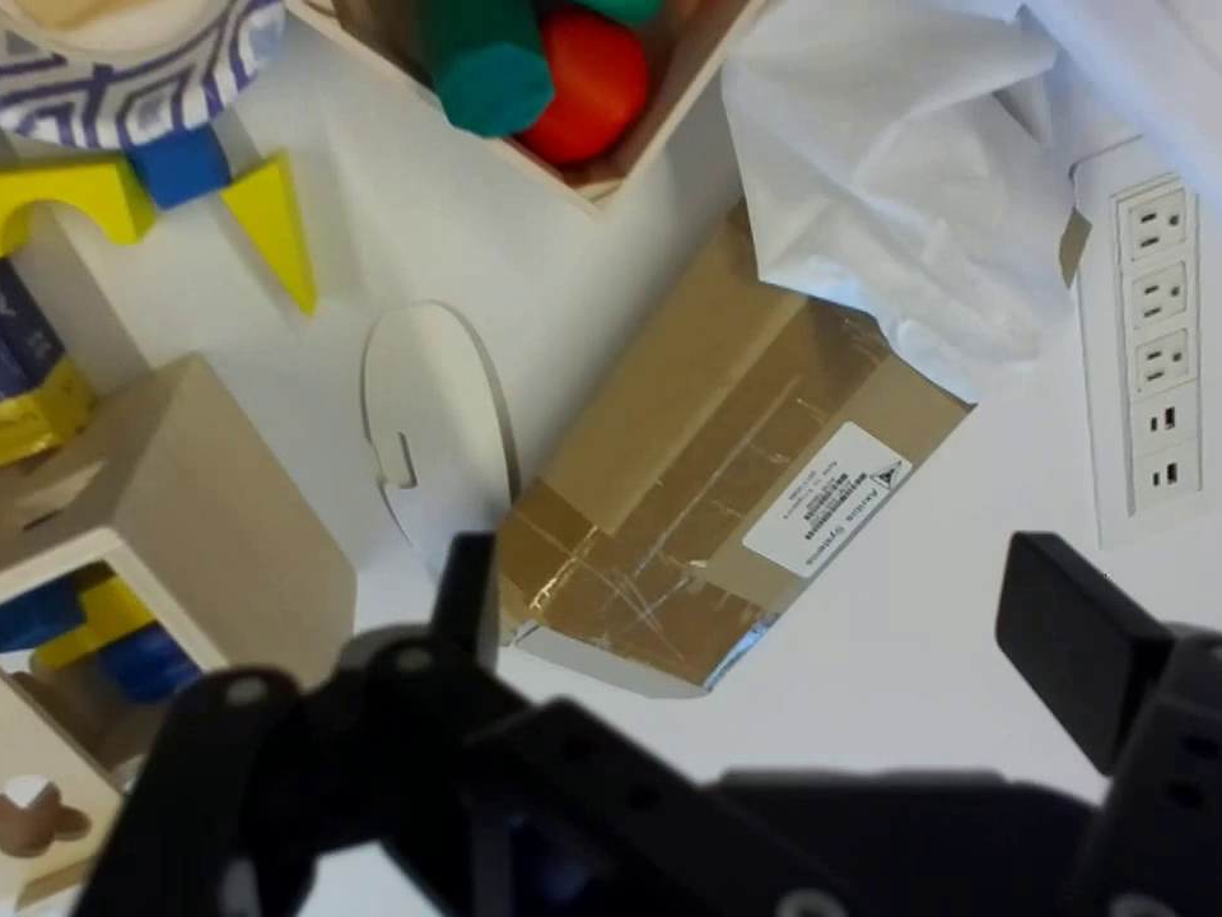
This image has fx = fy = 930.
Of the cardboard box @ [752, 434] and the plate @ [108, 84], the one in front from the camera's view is the plate.
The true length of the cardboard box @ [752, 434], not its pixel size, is 216 millimetres.
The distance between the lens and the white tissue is 365 millimetres.
